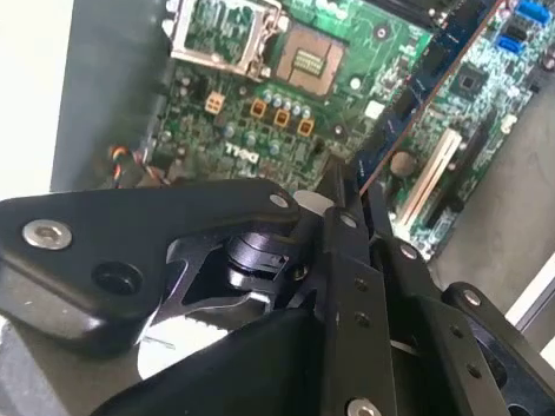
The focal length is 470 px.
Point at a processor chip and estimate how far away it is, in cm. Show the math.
Position in the image: (314, 54)
Edges: (298, 88), (320, 33)
Size in pixels = √((320 - 298)² + (88 - 33)²) = 59 px
True size ≈ 4.0 cm
Distance = focal length · true size / size in pixels = 470 · 4.0 / 59 = 31.9 cm
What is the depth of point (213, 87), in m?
0.335
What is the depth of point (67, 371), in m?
0.063
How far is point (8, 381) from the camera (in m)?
0.068
